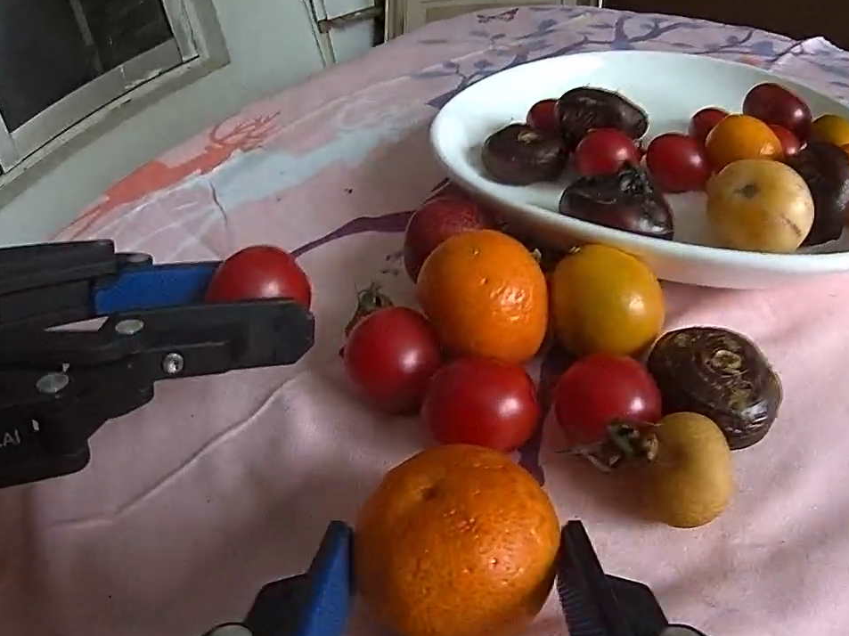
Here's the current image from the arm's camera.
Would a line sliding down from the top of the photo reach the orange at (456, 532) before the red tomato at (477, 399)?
no

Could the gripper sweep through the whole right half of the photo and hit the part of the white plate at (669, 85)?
yes

